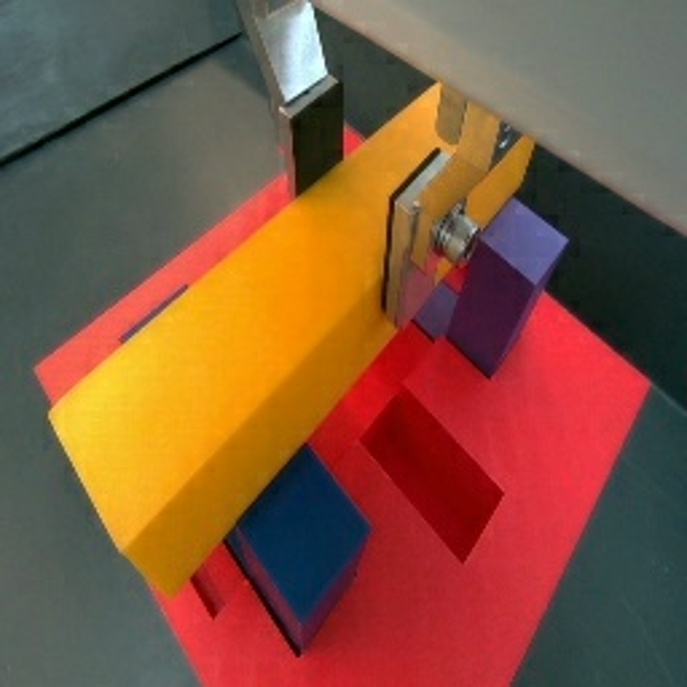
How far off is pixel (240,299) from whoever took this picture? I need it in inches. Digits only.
4.7
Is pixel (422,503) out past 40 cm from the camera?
No.
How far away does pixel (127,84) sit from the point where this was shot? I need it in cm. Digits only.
39.8
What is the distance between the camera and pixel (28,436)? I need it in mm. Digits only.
250
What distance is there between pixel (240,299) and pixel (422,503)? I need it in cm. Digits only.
15.3
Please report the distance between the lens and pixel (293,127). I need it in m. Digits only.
0.125
